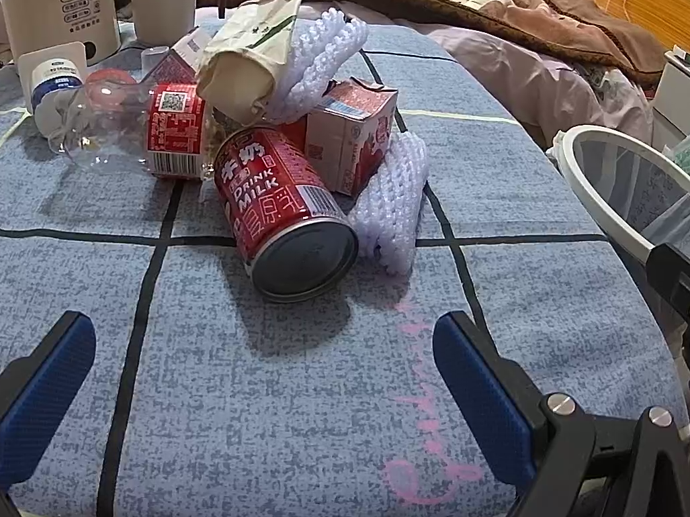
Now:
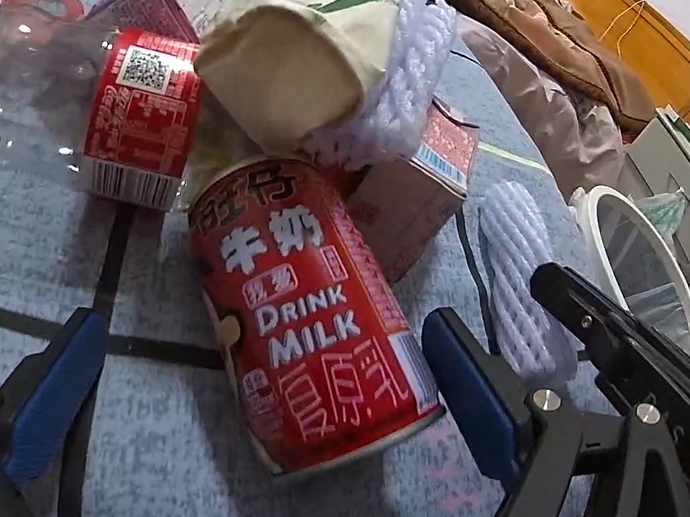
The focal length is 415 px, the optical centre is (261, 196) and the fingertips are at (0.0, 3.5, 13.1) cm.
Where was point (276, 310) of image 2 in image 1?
[241, 188]
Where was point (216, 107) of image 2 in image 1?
[214, 111]
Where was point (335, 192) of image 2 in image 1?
[281, 135]
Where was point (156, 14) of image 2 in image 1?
[177, 73]
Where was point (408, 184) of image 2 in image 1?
[329, 124]
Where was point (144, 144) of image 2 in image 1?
[178, 139]
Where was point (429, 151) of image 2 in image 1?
[342, 105]
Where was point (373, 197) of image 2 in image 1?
[315, 139]
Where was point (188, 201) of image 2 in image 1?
[210, 167]
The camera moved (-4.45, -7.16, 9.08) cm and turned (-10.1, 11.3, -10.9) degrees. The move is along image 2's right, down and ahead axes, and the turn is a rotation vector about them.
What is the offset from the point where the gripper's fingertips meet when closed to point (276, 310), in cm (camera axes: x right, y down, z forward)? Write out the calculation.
In image 1: (241, 188)
Lens distortion: small
With the camera's turn undone = (241, 188) rotated by (10.1, -11.3, 10.9) degrees = (165, 101)
Parallax in y = 101 - 310 = -209 px
Pixels from centre = 101 - 196 = -95 px
Depth = (focal length · move down - pixels from centre · move ahead) / parallax = (415 · (-7.16) - (-95) · 9.08) / (-209) = (-2971.4 - (-862.6)) / (-209) = -2108.8 / (-209) = 10.1 cm
Right of the camera = (x - centre x) · depth / focal length = (276 - 261) · 10.1 / 415 = 0.4 cm
Down from the camera = (y - centre y) · depth / focal length = (310 - 196) · 10.1 / 415 = 2.8 cm
From the fingertips = (right, down, depth) - fingertips = (0.4, 2.8, 10.1) - (0.0, 3.5, 13.1) = (0.4, -0.7, -3.0) cm
Between the fingers? maybe
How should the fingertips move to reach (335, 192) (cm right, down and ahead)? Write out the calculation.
In image 1: (281, 135)
Lens distortion: small
With the camera's turn undone = (281, 135) rotated by (10.1, -11.3, 10.9) degrees = (217, 54)
Parallax in y = 54 - 192 = -138 px
Pixels from centre = 54 - 196 = -142 px
Depth = (focal length · move down - pixels from centre · move ahead) / parallax = (415 · (-7.16) - (-142) · 9.08) / (-138) = (-2971.4 - (-1289.36)) / (-138) = -1682.04 / (-138) = 12.2 cm
Right of the camera = (x - centre x) · depth / focal length = (335 - 261) · 12.2 / 415 = 2.2 cm
Down from the camera = (y - centre y) · depth / focal length = (192 - 196) · 12.2 / 415 = -0.1 cm
From the fingertips = (right, down, depth) - fingertips = (2.2, -0.1, 12.2) - (0.0, 3.5, 13.1) = (2.2, -3.6, -0.9) cm
Between the fingers? no
